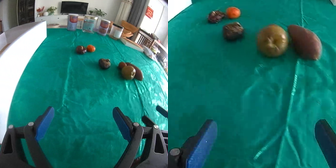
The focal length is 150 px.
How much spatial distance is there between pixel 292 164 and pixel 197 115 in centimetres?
12.0

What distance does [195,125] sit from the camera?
6.23 inches

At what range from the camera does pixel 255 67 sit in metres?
0.212

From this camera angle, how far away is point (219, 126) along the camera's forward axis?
156mm

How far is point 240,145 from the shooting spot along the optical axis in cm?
14.1

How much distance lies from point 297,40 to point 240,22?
6.31 inches

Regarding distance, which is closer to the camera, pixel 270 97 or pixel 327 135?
pixel 327 135

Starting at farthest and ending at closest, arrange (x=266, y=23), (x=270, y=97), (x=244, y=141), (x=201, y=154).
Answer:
(x=266, y=23) > (x=270, y=97) > (x=244, y=141) > (x=201, y=154)

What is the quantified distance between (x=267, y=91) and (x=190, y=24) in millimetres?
289

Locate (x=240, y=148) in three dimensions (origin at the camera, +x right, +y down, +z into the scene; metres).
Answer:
(-0.013, 0.065, 0.139)

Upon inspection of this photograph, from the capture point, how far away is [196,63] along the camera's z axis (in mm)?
229

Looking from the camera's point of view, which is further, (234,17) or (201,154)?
(234,17)

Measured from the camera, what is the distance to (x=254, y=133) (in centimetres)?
14.8

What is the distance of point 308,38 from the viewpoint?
0.194 m

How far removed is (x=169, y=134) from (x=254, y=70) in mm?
142

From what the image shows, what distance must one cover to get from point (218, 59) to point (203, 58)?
27 mm

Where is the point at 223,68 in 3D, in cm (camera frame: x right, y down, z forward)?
(-4.2, -2.3, 21.6)

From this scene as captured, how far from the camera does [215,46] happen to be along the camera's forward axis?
25.7 cm

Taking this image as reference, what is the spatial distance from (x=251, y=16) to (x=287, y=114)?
10.45 inches

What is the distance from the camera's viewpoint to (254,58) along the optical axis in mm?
225

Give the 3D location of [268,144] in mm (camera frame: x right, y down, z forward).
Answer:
(16, 61, 139)

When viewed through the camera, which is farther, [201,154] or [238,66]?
[238,66]

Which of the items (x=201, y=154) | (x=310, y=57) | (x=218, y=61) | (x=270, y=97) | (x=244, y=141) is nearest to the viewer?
(x=201, y=154)
